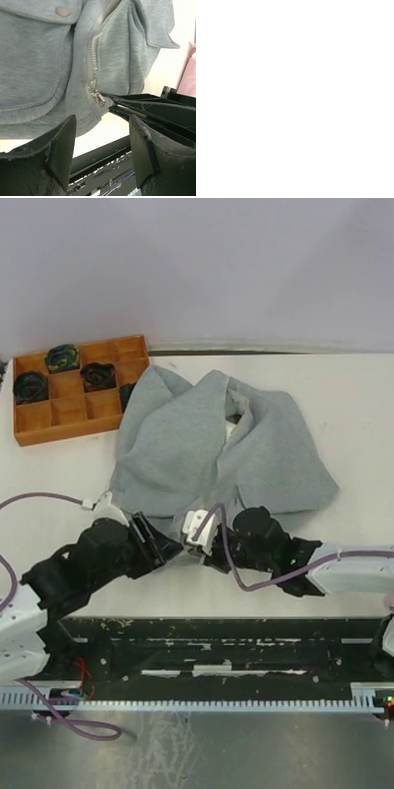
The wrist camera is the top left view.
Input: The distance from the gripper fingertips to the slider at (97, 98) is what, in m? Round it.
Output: 0.04
